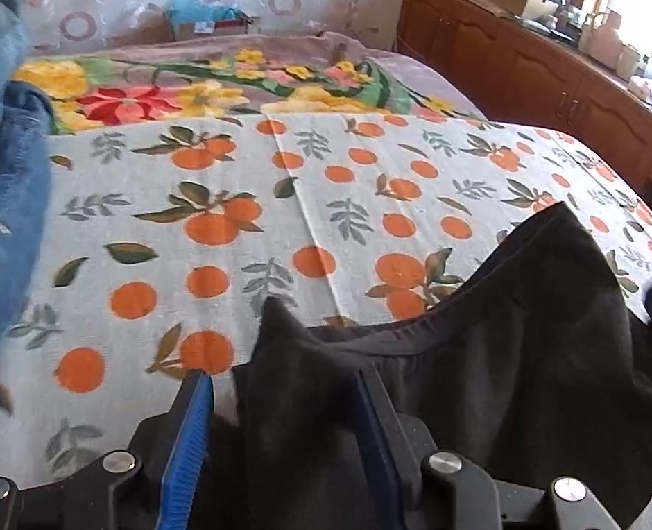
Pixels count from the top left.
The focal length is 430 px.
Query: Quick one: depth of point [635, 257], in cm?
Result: approximately 28.7 cm
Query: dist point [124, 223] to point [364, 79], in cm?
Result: approximately 106.5 cm
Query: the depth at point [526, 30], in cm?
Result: approximately 136.0 cm
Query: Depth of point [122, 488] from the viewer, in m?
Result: approximately 0.066 m
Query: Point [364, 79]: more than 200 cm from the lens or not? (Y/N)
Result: N
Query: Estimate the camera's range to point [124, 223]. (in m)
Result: approximately 0.203 m
